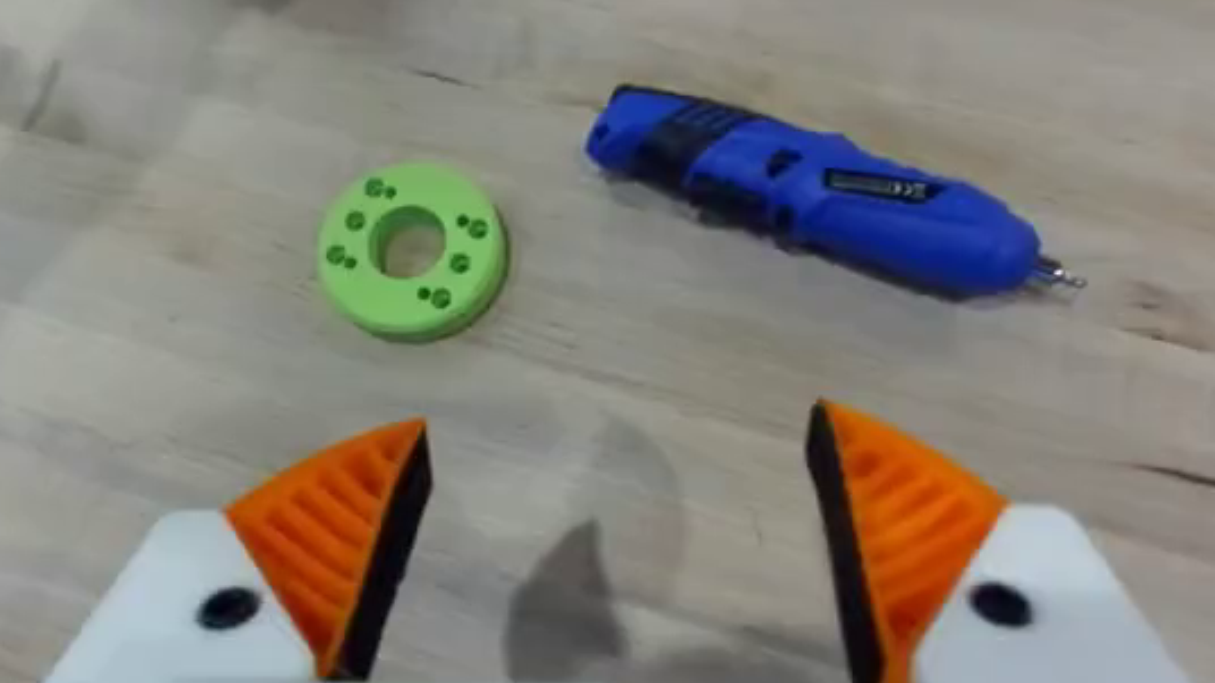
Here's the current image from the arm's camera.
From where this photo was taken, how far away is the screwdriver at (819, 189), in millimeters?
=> The screwdriver at (819, 189) sits about 367 millimeters away.
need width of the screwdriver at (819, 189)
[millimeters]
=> 51 millimeters wide.
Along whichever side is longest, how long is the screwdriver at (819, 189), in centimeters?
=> 24 centimeters or so.
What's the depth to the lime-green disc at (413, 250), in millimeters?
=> I'd say 416 millimeters.
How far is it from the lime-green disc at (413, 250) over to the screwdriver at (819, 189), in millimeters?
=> Best guess: 197 millimeters.
